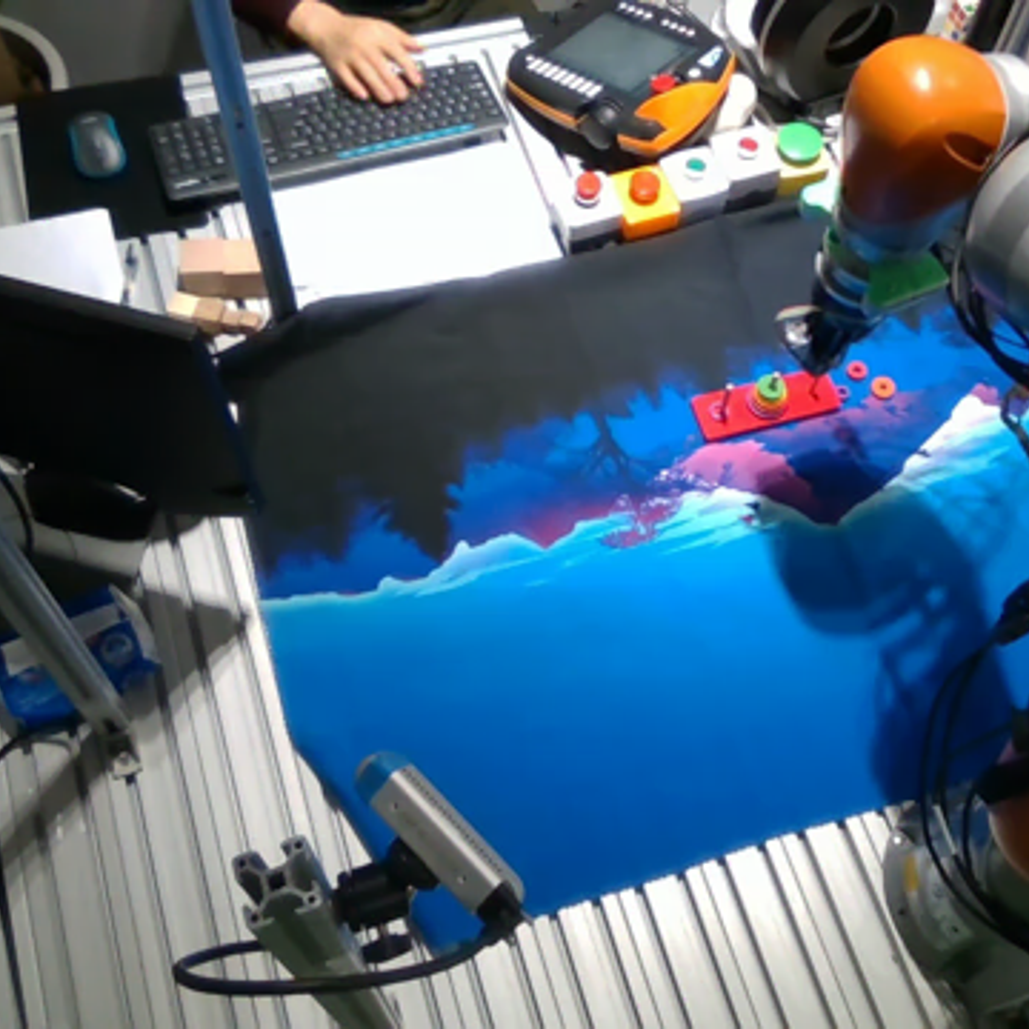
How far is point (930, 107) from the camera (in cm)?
97.6
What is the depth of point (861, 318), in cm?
124.2
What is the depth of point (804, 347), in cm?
129.5
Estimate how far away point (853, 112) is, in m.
1.033
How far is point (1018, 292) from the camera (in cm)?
88.6
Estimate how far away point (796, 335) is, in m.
1.289
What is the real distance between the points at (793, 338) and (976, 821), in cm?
51.2
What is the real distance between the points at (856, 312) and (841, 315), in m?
0.016
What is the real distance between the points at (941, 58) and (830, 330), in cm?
34.6
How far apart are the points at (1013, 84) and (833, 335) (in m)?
0.330
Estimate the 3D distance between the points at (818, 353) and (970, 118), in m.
0.381
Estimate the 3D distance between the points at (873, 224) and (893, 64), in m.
0.146
